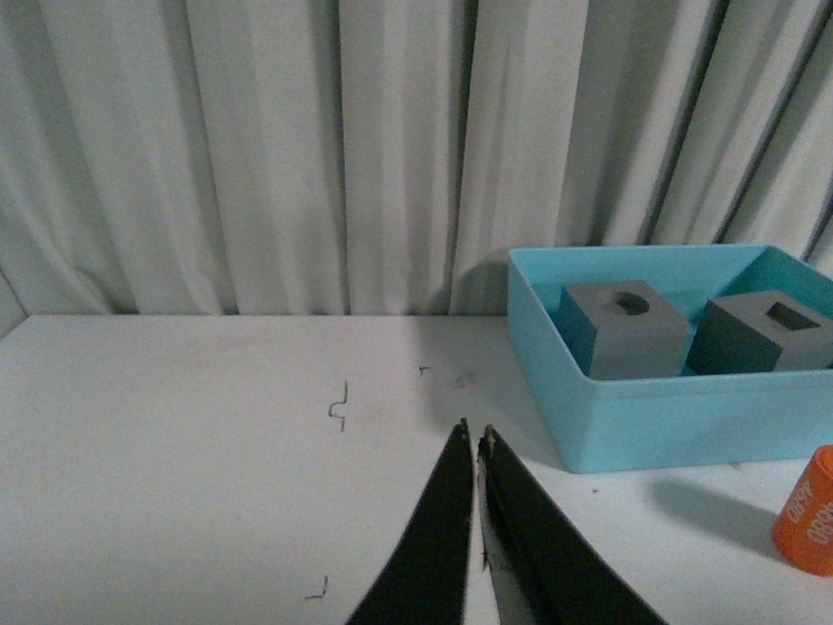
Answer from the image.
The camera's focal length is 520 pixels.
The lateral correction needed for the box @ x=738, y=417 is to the right.
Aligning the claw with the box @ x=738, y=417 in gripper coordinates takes 24.5 centimetres right and 20.0 centimetres down.
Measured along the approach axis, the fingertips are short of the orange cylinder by 15.5 centimetres.
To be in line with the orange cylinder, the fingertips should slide 25.6 centimetres right.
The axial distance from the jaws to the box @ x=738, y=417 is 23.5 centimetres.
